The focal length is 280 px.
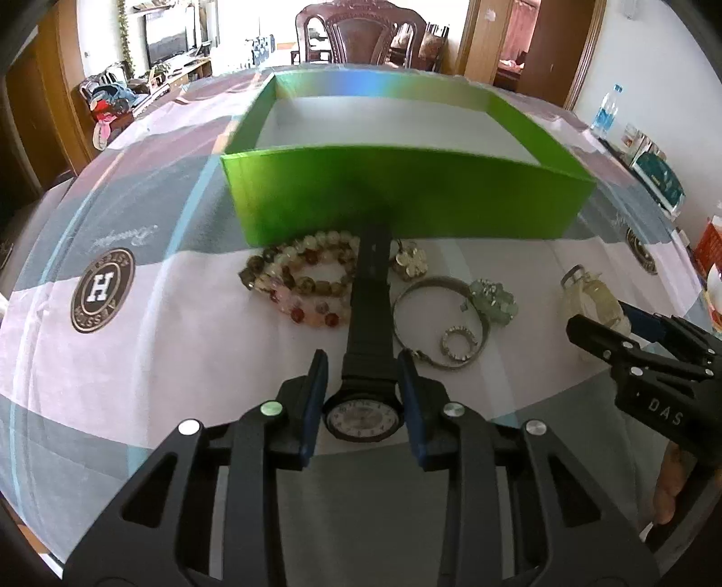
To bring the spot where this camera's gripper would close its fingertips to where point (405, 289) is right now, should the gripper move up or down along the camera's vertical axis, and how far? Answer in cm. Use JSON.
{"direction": "up", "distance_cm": 3.3}

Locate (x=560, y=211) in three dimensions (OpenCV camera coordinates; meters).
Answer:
(0.165, -0.062, 0.182)

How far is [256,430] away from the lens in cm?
6.5

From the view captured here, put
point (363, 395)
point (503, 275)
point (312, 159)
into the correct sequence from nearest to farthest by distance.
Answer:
point (363, 395) < point (312, 159) < point (503, 275)

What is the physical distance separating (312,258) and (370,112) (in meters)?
0.22

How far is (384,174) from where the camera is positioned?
0.473 ft

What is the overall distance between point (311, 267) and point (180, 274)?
9.4 centimetres

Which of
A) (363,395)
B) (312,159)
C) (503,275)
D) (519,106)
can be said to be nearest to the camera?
(363,395)

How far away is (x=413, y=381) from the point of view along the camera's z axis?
9.3 cm

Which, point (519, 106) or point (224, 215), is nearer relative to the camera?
point (224, 215)

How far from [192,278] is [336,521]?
168 millimetres

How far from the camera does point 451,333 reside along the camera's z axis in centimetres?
15.7

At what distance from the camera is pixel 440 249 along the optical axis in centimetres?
19.3

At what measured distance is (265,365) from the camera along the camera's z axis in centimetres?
13.7

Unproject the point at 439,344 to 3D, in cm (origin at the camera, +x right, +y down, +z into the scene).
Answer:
(4.5, 3.3, 15.3)

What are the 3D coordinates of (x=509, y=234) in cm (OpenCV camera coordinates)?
(12.2, -4.2, 20.2)

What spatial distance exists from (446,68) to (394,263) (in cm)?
252.0

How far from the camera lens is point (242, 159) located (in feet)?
0.40

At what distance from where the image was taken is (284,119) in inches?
10.78

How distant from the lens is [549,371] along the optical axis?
145 millimetres

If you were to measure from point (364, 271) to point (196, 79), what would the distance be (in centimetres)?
475.3

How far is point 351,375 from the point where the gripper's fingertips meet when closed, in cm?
2.2

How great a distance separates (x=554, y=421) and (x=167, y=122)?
60.9 centimetres

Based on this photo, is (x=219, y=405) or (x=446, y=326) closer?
(x=219, y=405)

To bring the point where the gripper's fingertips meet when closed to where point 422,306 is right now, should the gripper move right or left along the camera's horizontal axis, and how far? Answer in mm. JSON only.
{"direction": "right", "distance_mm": 37}

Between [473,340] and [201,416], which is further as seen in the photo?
[473,340]

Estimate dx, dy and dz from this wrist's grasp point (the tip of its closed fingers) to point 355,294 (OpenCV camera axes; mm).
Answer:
(-3, -31, 9)
